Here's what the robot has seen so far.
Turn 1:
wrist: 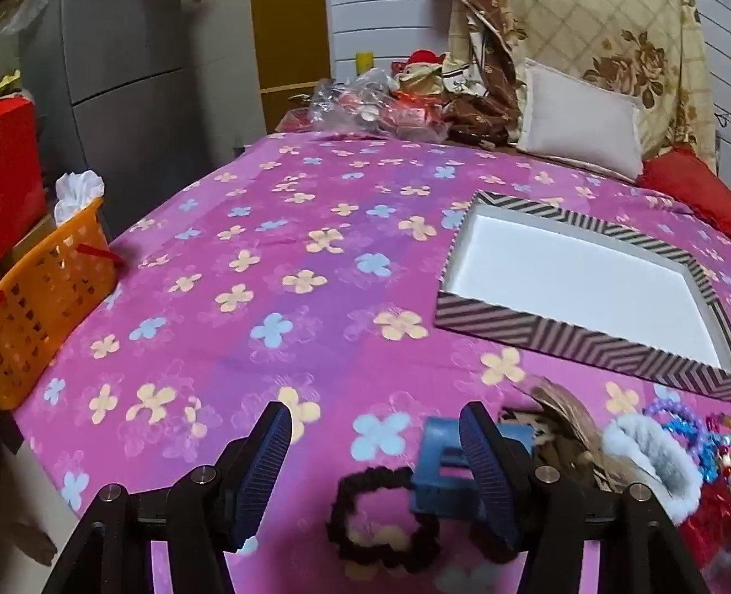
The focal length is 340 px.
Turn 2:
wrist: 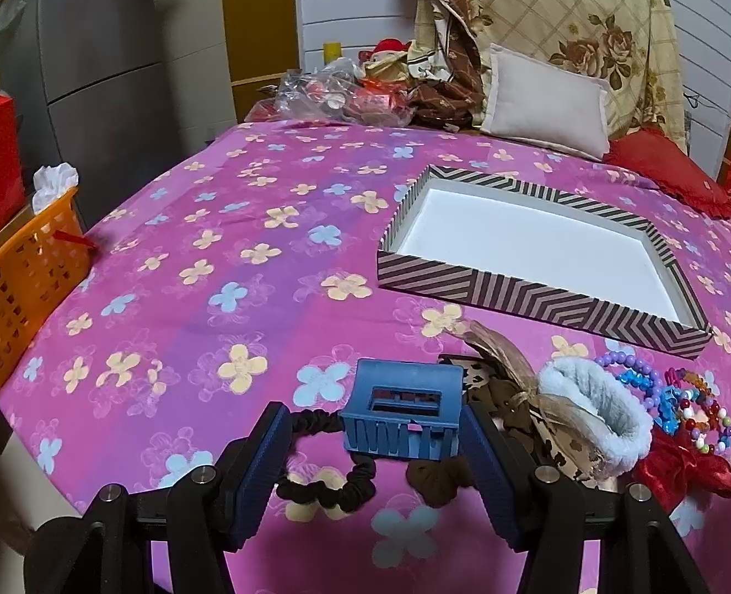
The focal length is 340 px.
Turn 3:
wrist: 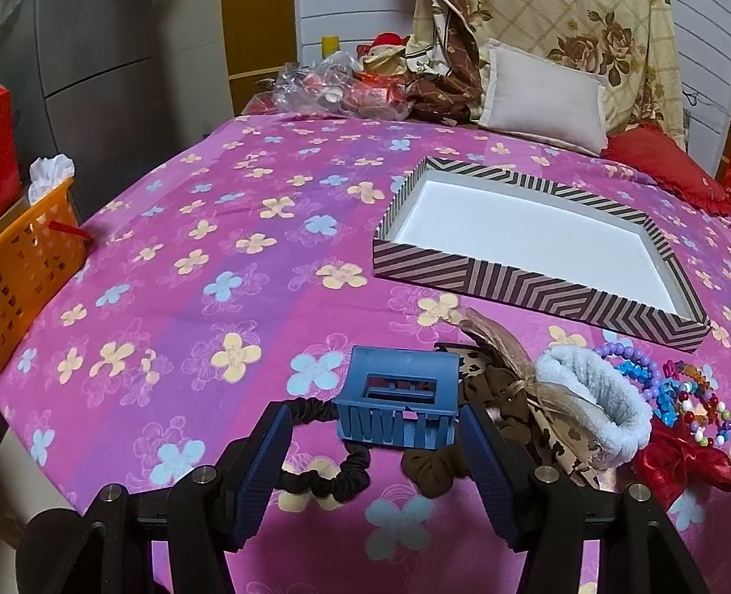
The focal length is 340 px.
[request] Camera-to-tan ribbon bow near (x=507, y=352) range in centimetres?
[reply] 17.7
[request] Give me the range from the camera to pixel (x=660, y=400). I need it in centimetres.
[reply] 17.1
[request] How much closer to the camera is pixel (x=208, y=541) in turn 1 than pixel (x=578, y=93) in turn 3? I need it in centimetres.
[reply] 71.5
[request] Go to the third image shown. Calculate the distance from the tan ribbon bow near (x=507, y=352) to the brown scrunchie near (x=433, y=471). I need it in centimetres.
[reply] 7.7
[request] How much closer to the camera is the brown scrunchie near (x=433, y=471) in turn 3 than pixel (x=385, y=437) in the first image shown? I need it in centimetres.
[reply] 5.0
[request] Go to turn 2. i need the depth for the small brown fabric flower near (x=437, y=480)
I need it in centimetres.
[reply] 15.7
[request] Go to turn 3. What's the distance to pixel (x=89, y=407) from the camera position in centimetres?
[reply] 19.3
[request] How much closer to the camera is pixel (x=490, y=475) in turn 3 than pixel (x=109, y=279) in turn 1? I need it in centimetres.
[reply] 27.2
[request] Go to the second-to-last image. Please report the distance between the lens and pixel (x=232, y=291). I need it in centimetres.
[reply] 30.3
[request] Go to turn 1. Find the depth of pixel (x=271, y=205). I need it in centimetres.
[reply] 50.0
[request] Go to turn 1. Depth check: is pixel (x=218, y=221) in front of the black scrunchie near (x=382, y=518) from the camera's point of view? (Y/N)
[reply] N
